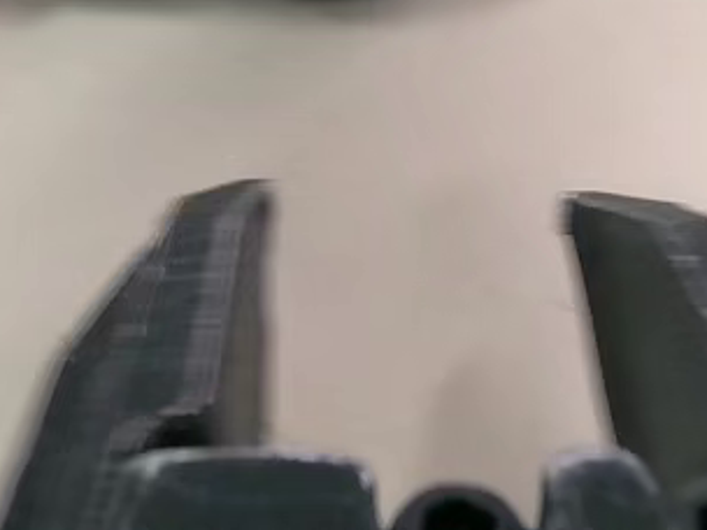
The scene depth at the spot at pixel (566, 12) is 19 cm.
Of the spot at pixel (45, 519) and the spot at pixel (126, 24), the one in front from the camera's view is the spot at pixel (45, 519).
Looking at the spot at pixel (680, 215) and the spot at pixel (68, 419), the one further back is the spot at pixel (680, 215).
The distance between the lens and the spot at pixel (680, 296) is 8 cm.
The Euclidean distance from the spot at pixel (126, 24) to the spot at pixel (680, 215) measures 14 cm.
The range from the camera to the spot at pixel (161, 500) is 6 cm.
From the spot at pixel (680, 296) to the spot at pixel (566, 12) it is 12 cm.
Straight-line distance, the spot at pixel (161, 500) to the spot at pixel (68, 419): 1 cm.
